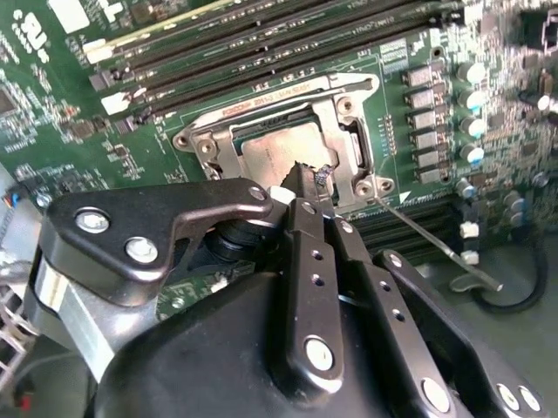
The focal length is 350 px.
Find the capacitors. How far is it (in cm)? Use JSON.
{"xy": [471, 126], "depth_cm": 16.2}
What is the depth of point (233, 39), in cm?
14.6
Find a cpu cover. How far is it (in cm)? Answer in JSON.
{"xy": [327, 119], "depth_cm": 16.0}
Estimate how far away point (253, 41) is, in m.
0.147
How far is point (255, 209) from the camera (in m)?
0.106
